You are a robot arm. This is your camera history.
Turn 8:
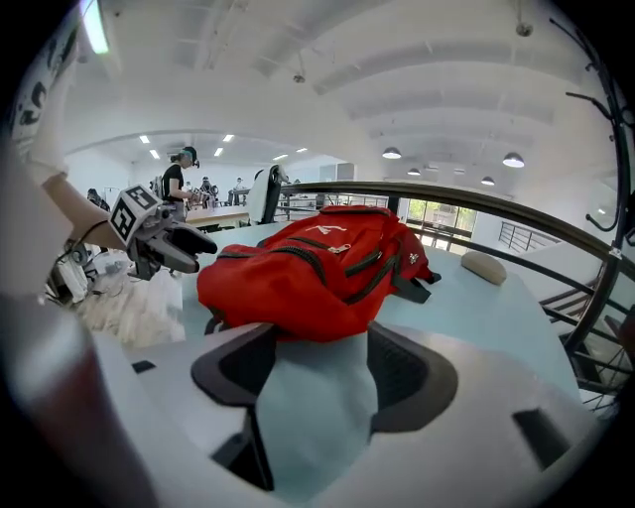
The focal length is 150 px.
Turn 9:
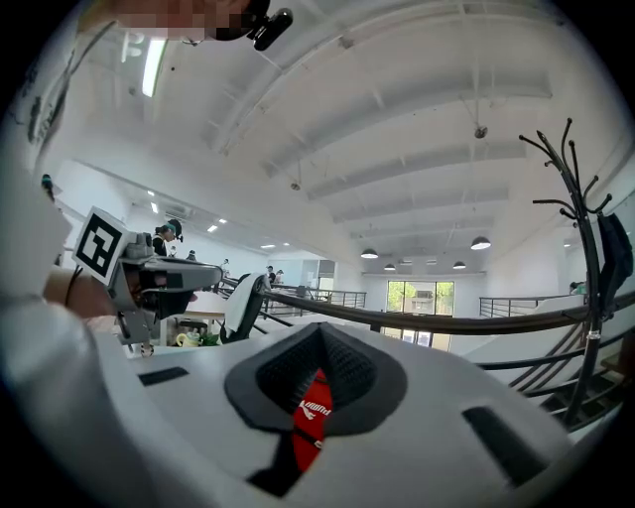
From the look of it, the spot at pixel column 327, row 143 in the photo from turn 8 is 4.0 meters from the camera.
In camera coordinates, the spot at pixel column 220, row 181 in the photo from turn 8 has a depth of 5.9 meters.
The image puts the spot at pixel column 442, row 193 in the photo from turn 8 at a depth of 0.6 meters.
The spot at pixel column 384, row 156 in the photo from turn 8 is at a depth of 3.6 meters.
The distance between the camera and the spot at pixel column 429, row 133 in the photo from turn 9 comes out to 1.9 meters.
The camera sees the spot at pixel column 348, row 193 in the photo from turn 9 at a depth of 4.2 meters.
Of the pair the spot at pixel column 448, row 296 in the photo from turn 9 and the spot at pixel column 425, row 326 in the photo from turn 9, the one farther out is the spot at pixel column 448, row 296 in the photo from turn 9.
